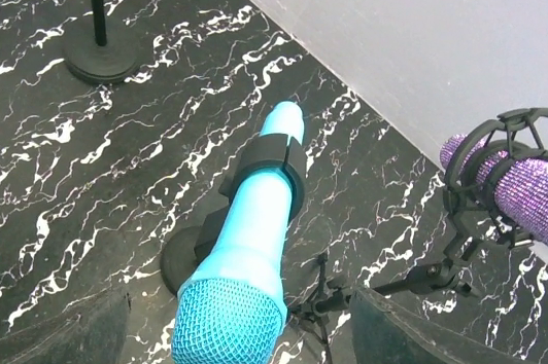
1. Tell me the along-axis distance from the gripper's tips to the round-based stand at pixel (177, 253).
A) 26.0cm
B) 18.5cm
A
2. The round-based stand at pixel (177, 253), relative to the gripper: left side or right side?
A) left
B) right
A
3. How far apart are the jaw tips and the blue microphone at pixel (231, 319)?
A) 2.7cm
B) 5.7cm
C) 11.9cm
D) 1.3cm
D
